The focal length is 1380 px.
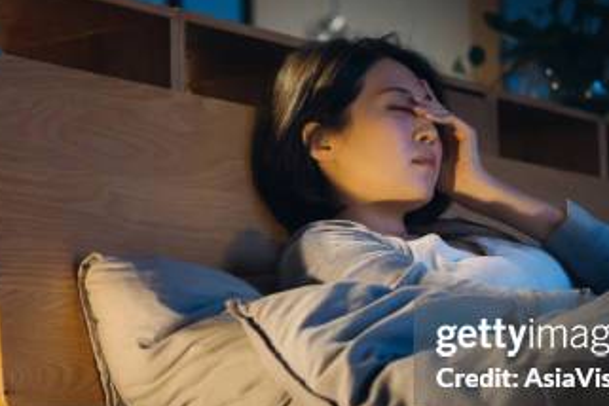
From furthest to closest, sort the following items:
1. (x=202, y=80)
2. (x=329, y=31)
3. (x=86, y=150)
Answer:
(x=329, y=31) → (x=202, y=80) → (x=86, y=150)

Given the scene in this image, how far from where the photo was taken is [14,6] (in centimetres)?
210

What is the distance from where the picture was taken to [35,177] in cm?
169

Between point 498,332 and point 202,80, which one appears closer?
point 498,332

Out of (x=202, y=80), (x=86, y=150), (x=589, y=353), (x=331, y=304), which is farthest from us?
(x=202, y=80)

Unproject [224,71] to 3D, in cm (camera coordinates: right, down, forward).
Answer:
(-14, -23, 242)

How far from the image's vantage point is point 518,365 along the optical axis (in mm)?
1184

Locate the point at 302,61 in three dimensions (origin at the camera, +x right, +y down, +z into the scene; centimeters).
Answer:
(0, -21, 209)

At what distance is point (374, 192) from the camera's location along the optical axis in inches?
79.1

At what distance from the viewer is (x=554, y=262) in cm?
210

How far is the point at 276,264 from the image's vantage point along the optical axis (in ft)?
6.63

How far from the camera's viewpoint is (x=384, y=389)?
126 centimetres

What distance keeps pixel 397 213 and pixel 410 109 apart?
158mm

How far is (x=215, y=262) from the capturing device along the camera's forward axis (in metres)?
1.93

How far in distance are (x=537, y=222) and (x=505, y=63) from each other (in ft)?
8.76

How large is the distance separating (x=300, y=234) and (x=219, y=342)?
0.38 m

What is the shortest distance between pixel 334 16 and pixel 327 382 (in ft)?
12.8

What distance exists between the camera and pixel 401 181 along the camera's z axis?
2.00m

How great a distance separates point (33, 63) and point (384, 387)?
72cm

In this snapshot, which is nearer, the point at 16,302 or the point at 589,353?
the point at 589,353

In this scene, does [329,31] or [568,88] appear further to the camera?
[329,31]

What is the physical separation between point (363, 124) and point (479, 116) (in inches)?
35.0

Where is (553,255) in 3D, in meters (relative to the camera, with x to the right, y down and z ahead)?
(0.39, 0.08, 2.17)
